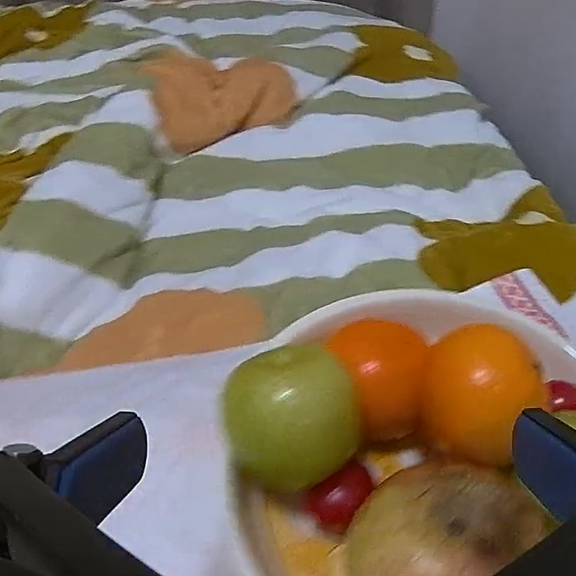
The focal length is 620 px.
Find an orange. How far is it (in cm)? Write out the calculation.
Pixel: (484, 375)
Edges: (469, 460), (497, 326)
Size in the image = √((497 − 469)² + (460 − 326)²) = 137 px
Actual size ≈ 5.3 cm
Depth = focal length × actual size ÷ size in the image = 620 × 5.3 ÷ 137 = 24.0 cm
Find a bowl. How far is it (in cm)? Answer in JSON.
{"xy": [291, 558], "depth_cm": 23.5}
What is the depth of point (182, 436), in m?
0.27
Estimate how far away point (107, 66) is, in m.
0.84
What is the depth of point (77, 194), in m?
0.59
